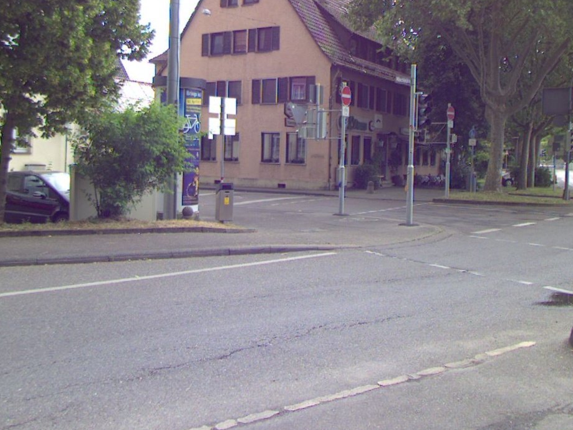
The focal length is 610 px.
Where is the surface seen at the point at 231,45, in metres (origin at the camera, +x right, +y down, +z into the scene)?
(-3.25, -9.52, 35.15)

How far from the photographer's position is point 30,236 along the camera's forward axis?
32.1ft

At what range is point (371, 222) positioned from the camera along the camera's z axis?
15.8 meters

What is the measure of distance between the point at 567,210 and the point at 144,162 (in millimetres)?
16348

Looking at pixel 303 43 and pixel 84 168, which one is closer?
pixel 84 168

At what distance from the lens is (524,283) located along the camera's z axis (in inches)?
325

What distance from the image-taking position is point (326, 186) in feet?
103

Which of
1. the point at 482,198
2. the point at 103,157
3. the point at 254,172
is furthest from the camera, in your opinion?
the point at 254,172

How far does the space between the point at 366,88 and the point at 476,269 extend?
28.3 metres

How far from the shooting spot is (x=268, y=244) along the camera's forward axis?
1051 centimetres

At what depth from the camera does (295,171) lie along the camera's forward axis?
33.4m

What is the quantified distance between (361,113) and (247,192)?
1181 centimetres

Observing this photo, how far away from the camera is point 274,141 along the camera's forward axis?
113 ft

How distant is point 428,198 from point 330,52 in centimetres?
1029

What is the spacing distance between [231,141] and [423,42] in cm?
1362

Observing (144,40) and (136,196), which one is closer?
(144,40)

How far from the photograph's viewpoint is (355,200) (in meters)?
24.6

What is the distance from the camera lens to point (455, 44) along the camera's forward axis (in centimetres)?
3466

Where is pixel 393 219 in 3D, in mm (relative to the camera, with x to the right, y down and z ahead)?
(2769, 108, 16128)

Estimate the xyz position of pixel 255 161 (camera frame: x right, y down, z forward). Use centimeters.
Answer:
(-181, -295, 3466)

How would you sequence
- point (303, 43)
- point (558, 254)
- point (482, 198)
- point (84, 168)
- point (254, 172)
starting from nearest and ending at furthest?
point (558, 254)
point (84, 168)
point (482, 198)
point (303, 43)
point (254, 172)

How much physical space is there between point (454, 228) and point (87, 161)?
8552 mm

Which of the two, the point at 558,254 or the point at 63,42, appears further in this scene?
the point at 558,254
